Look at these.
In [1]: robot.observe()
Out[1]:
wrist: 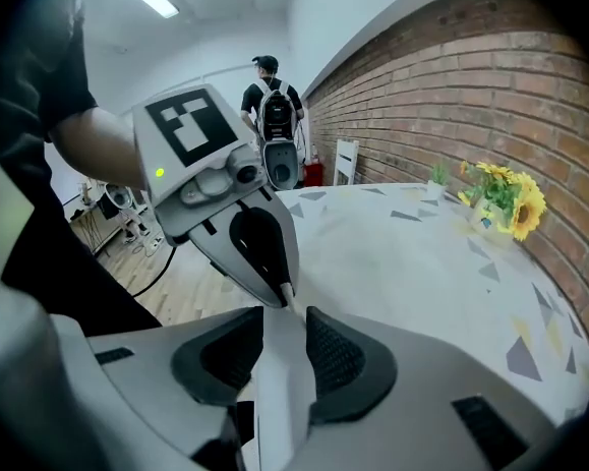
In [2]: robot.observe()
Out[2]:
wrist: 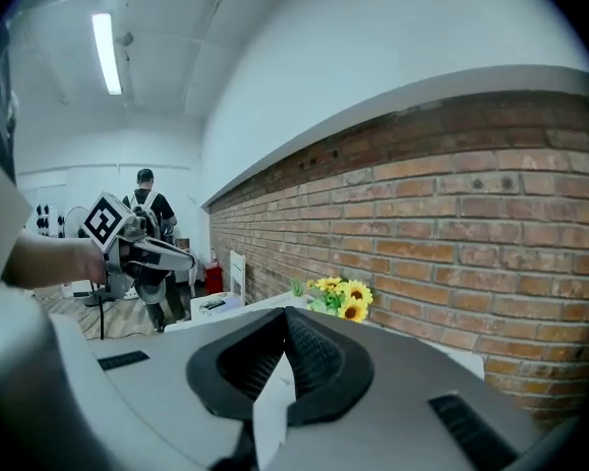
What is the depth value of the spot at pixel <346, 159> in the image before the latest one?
~1.032 m
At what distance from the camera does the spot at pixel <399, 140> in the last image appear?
~0.379 m
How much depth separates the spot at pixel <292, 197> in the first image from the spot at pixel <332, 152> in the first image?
~1.011 m
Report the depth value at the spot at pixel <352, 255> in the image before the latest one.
~0.227 m
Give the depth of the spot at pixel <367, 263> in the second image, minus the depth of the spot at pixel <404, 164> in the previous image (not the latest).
-0.102 m
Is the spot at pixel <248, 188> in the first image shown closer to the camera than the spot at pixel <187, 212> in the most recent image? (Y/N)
Y
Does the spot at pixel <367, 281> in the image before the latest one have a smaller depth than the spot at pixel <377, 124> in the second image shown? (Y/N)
Y
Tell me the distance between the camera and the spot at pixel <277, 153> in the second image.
~0.672 m
